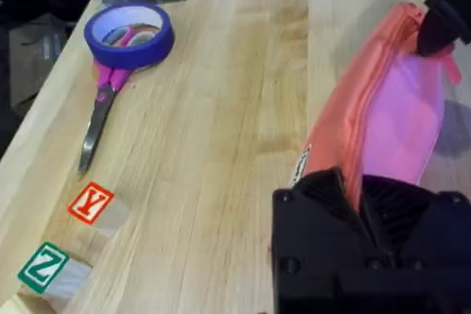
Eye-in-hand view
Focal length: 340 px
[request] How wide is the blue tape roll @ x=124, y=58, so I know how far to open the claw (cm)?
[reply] approximately 9.2 centimeters
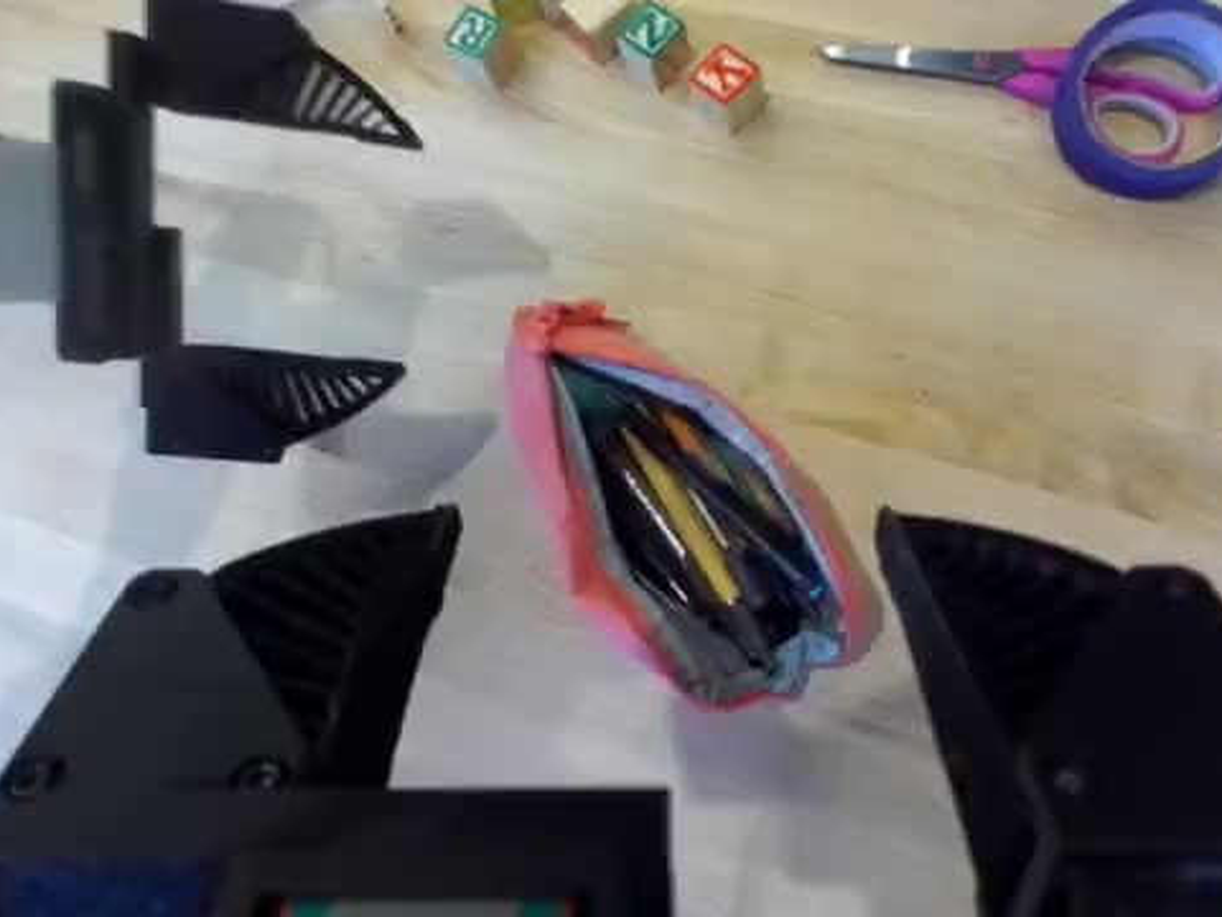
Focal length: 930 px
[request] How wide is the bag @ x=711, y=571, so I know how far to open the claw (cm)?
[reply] approximately 10.7 centimeters
